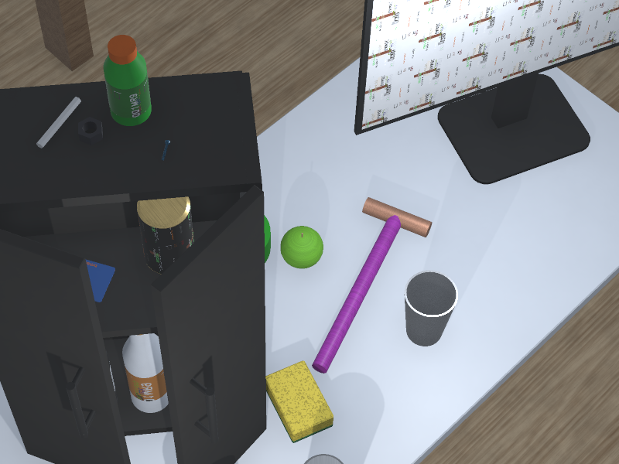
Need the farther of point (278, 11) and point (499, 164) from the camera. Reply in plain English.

It would be point (278, 11).

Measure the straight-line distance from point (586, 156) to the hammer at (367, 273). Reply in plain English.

It comes to 0.45 metres.

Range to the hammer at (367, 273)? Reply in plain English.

The camera is 2.16 metres from the hammer at (367, 273).

